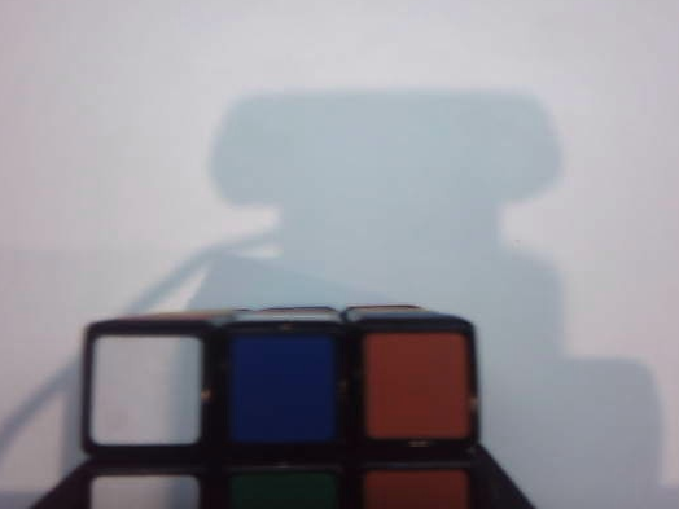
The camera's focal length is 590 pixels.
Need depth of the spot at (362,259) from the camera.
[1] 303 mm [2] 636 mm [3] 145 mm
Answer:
3
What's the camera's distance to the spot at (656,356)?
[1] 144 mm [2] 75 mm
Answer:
1
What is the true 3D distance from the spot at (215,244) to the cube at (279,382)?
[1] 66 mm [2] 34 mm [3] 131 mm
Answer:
1
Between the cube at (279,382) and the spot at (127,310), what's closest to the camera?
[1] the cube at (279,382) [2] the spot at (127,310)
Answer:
1
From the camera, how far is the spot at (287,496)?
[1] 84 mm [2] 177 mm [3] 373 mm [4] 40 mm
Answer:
1
